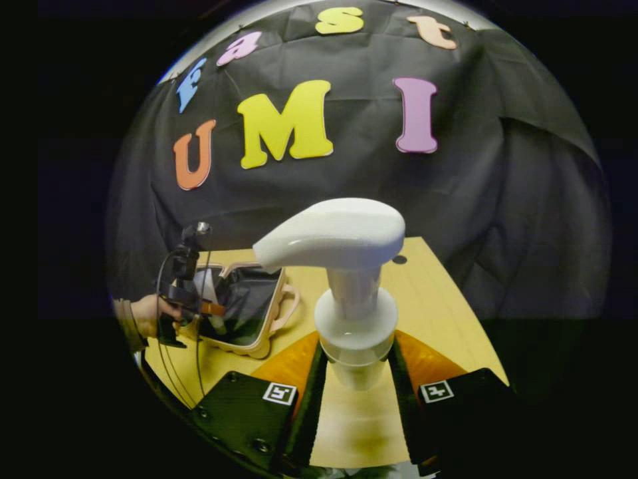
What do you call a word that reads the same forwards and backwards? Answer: A palindrome
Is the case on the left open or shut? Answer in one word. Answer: Open
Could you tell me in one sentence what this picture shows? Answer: A gripper's two fingers are around a white pump dispenser, with a hand holding a dark device beside a case and colourful letters on a black cloth behind.
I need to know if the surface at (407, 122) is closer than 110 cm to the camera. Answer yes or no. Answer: Yes.
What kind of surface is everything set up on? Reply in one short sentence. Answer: It is set up on a light, yellowish table.
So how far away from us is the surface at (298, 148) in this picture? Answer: 68.7 cm.
